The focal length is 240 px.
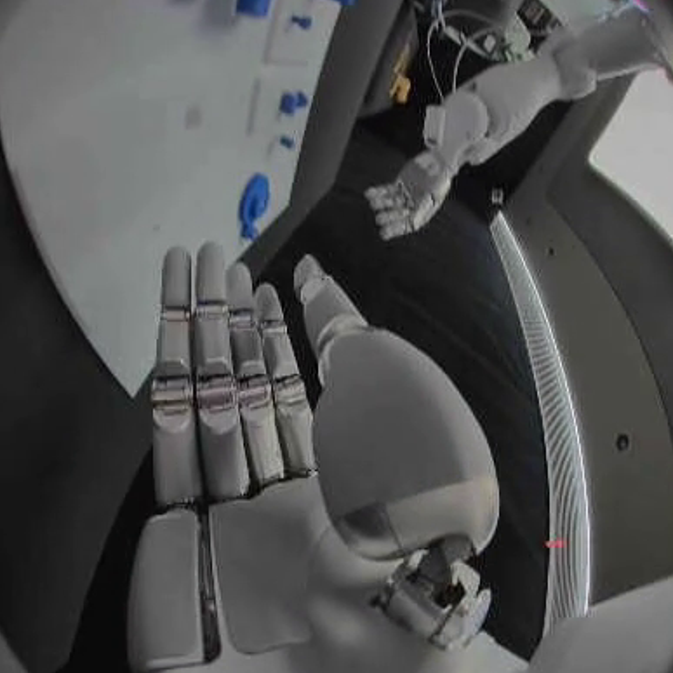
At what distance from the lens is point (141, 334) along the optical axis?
0.613ft

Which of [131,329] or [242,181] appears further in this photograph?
[242,181]

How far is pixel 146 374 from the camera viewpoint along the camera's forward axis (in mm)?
216

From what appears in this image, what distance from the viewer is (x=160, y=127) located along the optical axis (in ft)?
0.353

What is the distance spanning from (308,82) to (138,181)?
25.9cm

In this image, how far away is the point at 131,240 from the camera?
0.129 meters

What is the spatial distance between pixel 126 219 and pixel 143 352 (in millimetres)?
129

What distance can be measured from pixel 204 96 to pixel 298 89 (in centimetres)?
16.5

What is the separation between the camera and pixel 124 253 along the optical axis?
127 mm

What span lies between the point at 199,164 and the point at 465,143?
0.404 metres

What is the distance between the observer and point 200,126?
14.3cm

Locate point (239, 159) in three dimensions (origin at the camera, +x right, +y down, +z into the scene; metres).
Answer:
(-0.107, -0.159, 0.219)

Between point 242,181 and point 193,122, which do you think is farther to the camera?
point 242,181

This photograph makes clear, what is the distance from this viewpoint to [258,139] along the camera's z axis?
0.761 ft

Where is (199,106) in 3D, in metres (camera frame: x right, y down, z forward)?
(-0.106, -0.145, 0.130)

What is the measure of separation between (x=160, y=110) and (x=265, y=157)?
0.181 meters

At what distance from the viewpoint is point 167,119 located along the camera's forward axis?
0.109 m

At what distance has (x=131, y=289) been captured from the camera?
0.151m

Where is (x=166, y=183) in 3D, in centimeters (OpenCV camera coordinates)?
(-13.2, -9.7, 13.9)
